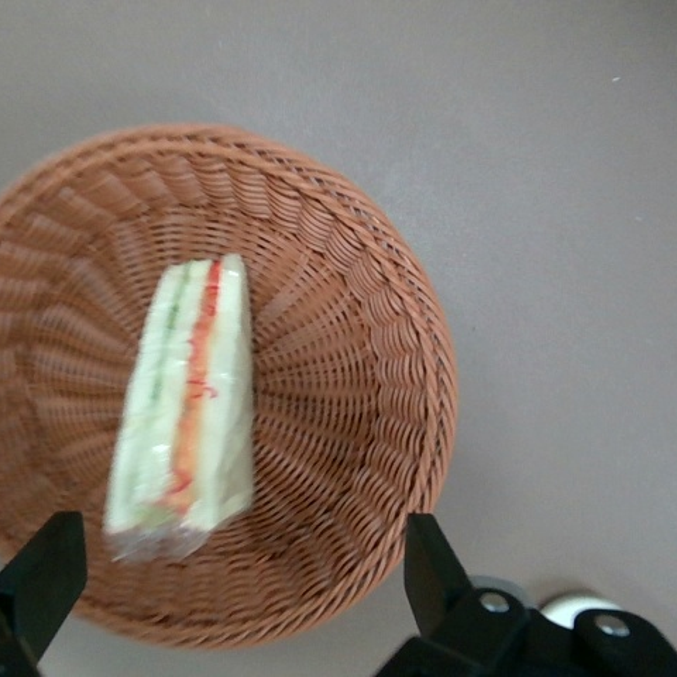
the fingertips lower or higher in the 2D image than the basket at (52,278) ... Lower.
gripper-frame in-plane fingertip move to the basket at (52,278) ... Left: 13 centimetres, up: 6 centimetres.
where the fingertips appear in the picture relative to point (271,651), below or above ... Above.
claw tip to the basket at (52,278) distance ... 23 centimetres.
